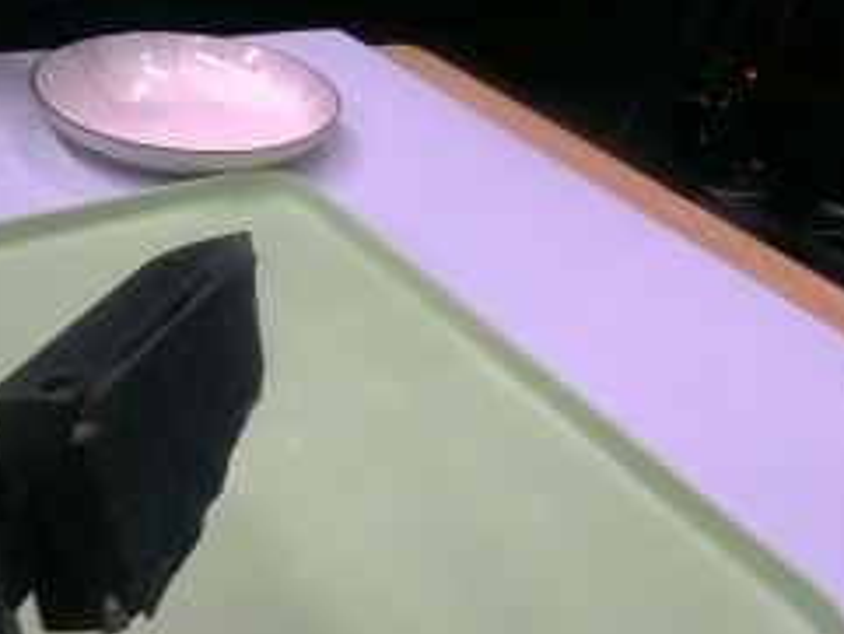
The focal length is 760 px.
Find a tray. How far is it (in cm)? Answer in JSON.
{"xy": [446, 523], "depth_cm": 27.8}
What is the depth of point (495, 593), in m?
0.259
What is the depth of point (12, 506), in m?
0.063
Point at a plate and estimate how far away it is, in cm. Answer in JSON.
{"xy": [183, 103], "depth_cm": 51.9}
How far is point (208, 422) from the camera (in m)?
0.083
